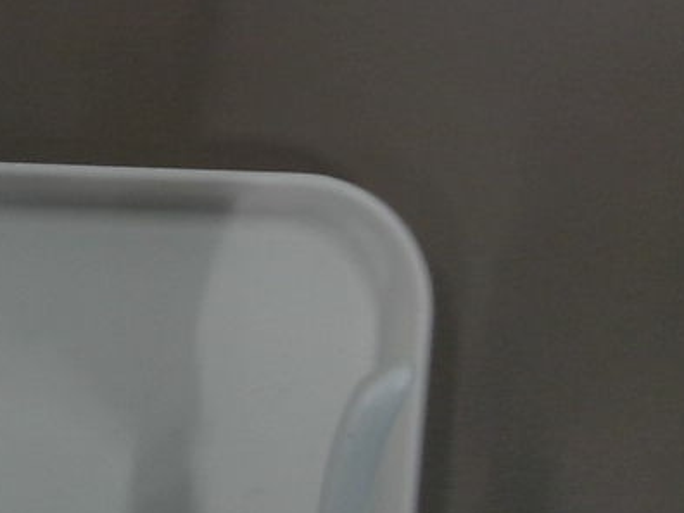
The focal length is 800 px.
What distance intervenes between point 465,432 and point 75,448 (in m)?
0.092

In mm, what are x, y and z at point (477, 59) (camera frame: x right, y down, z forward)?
(32, -46, 191)

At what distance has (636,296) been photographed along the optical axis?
0.201 m

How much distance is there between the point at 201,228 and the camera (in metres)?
0.186

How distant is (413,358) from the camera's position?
0.194 meters

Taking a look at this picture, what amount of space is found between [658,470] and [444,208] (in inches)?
3.27

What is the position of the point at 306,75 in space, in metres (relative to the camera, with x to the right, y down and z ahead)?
(-0.008, -0.042, 0.186)

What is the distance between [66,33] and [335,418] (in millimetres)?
110

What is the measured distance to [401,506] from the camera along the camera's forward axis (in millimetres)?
198

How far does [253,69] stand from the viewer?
0.184m

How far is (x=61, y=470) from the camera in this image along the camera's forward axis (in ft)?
0.610

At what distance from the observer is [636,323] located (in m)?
0.201

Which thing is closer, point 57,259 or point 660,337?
point 57,259

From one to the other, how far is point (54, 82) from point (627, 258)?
0.464 feet

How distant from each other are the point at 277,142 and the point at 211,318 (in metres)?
0.044

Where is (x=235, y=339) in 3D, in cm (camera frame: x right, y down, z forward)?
(-2.5, 2.0, 18.9)

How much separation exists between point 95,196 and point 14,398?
0.167ft

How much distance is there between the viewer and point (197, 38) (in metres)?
0.181

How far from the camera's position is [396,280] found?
192 mm
